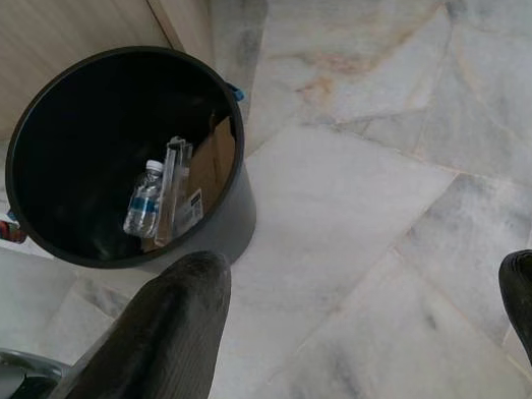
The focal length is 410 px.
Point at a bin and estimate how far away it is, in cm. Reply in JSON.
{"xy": [41, 116], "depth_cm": 51.8}
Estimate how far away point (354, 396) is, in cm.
64.4
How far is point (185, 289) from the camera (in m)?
0.075
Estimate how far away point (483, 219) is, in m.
0.711
